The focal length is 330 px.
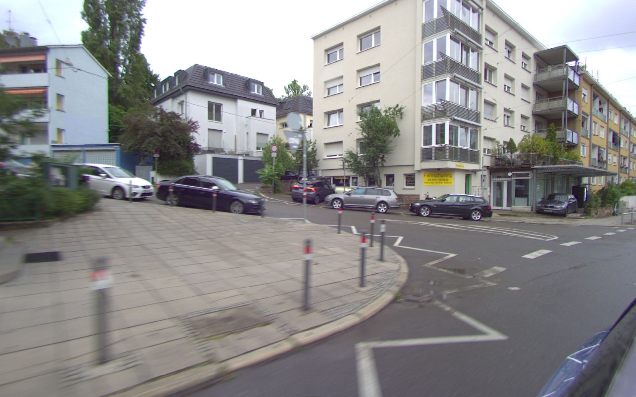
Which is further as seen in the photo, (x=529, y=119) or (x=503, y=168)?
(x=529, y=119)

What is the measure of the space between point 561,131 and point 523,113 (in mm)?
3592

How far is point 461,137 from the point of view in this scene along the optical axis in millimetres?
22424

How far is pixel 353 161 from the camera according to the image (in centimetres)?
2453

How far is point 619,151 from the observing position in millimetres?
45469

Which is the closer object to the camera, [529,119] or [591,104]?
[529,119]

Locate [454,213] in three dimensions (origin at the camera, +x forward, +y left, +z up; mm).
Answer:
(18355, -7889, -987)

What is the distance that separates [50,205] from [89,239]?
7.00 ft

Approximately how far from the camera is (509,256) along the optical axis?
298 inches

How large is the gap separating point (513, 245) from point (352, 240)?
444 cm

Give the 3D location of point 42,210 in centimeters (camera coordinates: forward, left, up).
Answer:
(858, 708, -40)

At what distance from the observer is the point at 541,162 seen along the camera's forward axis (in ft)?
77.3

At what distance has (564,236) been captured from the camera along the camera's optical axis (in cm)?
1135

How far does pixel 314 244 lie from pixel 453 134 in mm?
17724

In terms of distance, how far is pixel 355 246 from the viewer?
810cm

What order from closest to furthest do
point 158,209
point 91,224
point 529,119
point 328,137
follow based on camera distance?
1. point 91,224
2. point 158,209
3. point 328,137
4. point 529,119

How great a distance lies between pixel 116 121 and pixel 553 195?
4103cm

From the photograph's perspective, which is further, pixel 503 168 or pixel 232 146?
pixel 232 146

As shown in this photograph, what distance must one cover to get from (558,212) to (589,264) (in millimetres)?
19073

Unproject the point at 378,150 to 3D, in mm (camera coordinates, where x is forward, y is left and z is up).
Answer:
(23563, -4654, 3080)

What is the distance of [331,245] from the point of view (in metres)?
7.98

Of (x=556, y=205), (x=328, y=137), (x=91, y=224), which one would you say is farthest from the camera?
(x=328, y=137)

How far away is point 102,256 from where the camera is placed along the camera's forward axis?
5.95 meters
